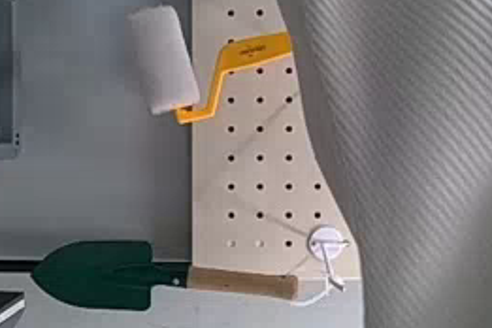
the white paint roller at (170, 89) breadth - 1.6 inches.
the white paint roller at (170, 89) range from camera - 12.5 inches.
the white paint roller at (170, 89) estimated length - 3.3 inches.
